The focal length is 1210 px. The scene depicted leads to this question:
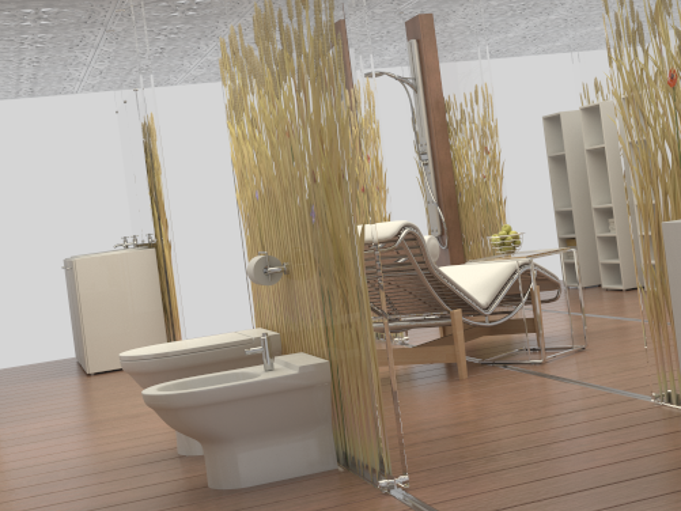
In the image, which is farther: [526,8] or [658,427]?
[526,8]

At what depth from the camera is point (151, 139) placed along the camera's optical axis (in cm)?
835

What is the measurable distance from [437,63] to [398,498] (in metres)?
6.49

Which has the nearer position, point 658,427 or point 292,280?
point 658,427

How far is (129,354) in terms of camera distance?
4.91 metres

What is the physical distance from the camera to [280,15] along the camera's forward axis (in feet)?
13.9

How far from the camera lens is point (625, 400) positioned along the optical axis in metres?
4.73

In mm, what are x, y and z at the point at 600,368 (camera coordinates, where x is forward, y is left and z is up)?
(5595, -1216, -534)

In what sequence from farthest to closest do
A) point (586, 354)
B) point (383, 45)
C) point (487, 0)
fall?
point (383, 45) → point (487, 0) → point (586, 354)

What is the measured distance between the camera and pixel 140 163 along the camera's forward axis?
8675 mm

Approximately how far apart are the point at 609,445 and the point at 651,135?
1141 millimetres

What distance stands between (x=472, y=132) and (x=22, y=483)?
529 centimetres

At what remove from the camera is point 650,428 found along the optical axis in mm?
4140

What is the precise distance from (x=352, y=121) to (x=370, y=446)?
3.36 ft

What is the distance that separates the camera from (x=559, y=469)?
12.3ft

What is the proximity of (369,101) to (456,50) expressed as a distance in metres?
1.94

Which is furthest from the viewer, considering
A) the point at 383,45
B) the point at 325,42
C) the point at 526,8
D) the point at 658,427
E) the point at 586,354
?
the point at 383,45

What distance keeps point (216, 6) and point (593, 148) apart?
473 cm

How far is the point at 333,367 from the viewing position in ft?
13.6

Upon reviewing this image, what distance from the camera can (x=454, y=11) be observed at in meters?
9.30

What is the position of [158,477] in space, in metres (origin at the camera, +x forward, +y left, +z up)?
(4.57, 0.66, -0.81)

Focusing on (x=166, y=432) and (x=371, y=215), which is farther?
(x=166, y=432)

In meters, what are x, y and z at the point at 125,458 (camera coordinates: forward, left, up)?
(5.06, 0.86, -0.82)
